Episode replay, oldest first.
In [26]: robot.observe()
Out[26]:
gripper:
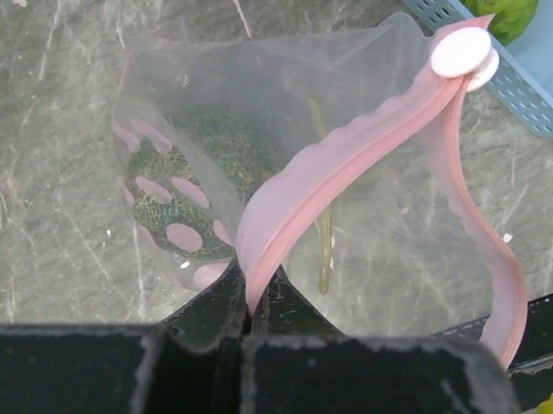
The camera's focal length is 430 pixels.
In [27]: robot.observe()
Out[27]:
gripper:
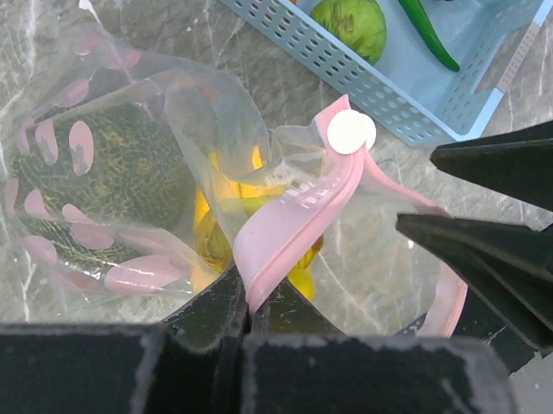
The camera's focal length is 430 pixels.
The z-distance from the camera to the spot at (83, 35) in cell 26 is 37.8 cm.
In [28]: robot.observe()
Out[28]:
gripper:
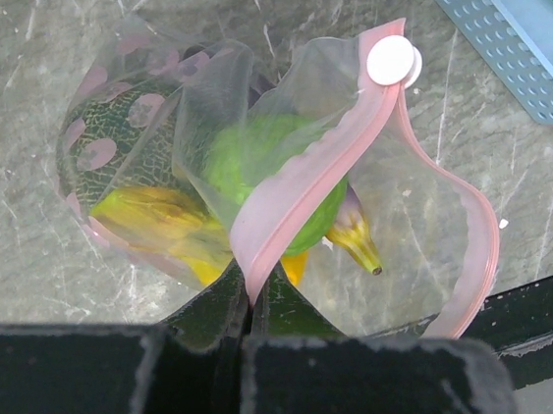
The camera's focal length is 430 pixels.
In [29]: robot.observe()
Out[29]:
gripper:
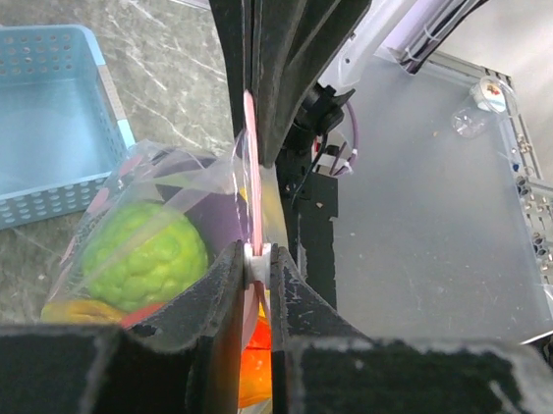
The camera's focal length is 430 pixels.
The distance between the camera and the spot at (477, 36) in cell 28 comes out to 35.3 cm.
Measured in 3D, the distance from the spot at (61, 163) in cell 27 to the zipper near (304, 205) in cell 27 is 30.4 cm.
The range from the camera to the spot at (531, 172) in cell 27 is 18.0 cm.
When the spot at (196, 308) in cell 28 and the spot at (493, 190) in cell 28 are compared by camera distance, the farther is the spot at (493, 190) in cell 28.
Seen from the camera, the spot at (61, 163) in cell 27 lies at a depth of 35.8 cm.
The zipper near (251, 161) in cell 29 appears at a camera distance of 14.1 cm.
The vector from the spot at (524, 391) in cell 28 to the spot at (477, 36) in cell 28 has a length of 37.8 cm.
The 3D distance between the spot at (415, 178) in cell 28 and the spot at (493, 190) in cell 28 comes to 8.0 cm.
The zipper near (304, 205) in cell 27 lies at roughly 12.5 cm from the camera.
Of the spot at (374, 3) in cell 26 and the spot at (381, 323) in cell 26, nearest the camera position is the spot at (374, 3) in cell 26.
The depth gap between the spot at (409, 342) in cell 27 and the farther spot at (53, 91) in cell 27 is 32.7 cm.
